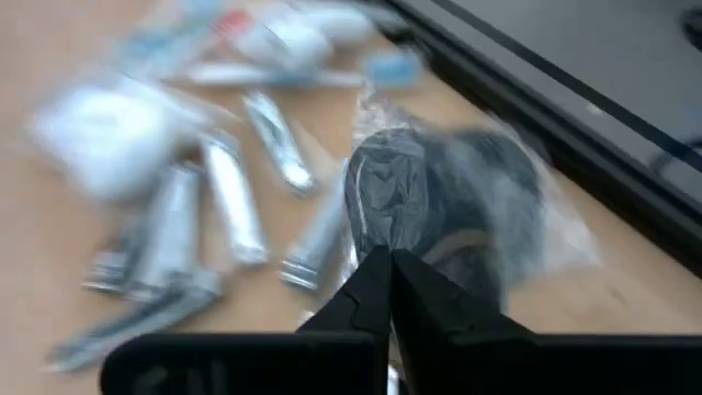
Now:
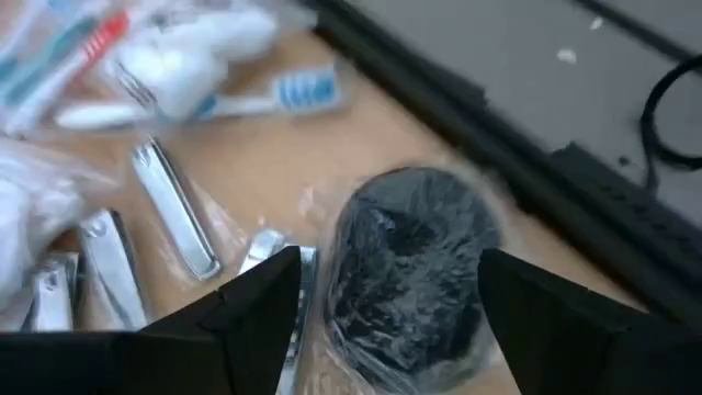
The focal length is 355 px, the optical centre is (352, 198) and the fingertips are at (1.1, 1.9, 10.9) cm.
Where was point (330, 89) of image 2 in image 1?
[409, 72]
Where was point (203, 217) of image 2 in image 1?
[302, 148]
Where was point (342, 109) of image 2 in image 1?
[414, 89]
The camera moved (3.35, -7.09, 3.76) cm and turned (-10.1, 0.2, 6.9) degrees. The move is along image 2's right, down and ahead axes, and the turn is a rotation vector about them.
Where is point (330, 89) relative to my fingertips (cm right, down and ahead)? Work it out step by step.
Match in image 1: (409, 72)
Lens distortion: small
With the camera's turn undone = (409, 72) rotated by (10.1, -0.2, -6.9) degrees = (392, -10)
Parallax in y = -10 - 89 = -99 px
Pixels from centre = -10 - 198 = -208 px
Depth = (focal length · move down - pixels from centre · move ahead) / parallax = (355 · (-7.09) - (-208) · 3.76) / (-99) = (-2516.95 - (-782.08)) / (-99) = -1734.87 / (-99) = 17.5 cm
Right of the camera = (x - centre x) · depth / focal length = (330 - 352) · 17.5 / 355 = -1.1 cm
Down from the camera = (y - centre y) · depth / focal length = (89 - 198) · 17.5 / 355 = -5.4 cm
From the fingertips = (right, down, depth) - fingertips = (-1.1, -5.4, 17.5) - (1.1, 1.9, 10.9) = (-2.2, -7.3, 6.6) cm
Would closing now pinch that exact spot? no
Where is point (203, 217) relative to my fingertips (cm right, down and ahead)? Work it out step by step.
Match in image 1: (302, 148)
Lens distortion: small
With the camera's turn undone = (302, 148) rotated by (10.1, -0.2, -6.9) degrees = (289, 89)
Parallax in y = 89 - 217 = -128 px
Pixels from centre = 89 - 198 = -109 px
Depth = (focal length · move down - pixels from centre · move ahead) / parallax = (355 · (-7.09) - (-109) · 3.76) / (-128) = (-2516.95 - (-409.84)) / (-128) = -2107.11 / (-128) = 16.5 cm
Right of the camera = (x - centre x) · depth / focal length = (203 - 352) · 16.5 / 355 = -6.9 cm
Down from the camera = (y - centre y) · depth / focal length = (217 - 198) · 16.5 / 355 = 0.9 cm
From the fingertips = (right, down, depth) - fingertips = (-6.9, 0.9, 16.5) - (1.1, 1.9, 10.9) = (-8.0, -1.0, 5.6) cm
Would closing now pinch that exact spot? no
